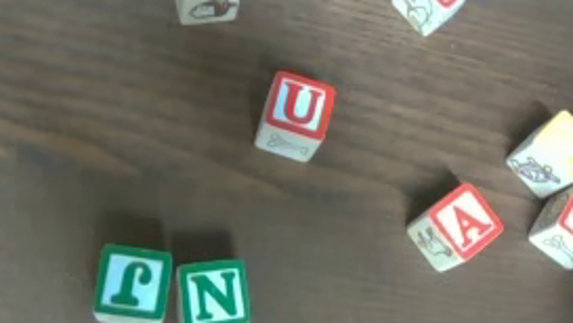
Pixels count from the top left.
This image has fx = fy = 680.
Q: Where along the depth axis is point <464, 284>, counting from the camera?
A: approximately 13.8in
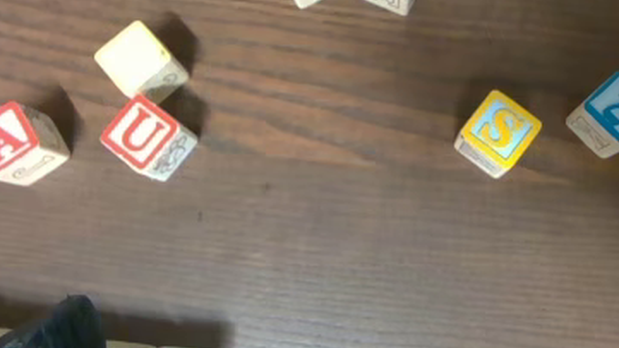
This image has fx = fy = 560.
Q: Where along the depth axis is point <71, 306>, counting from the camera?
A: approximately 3.7in
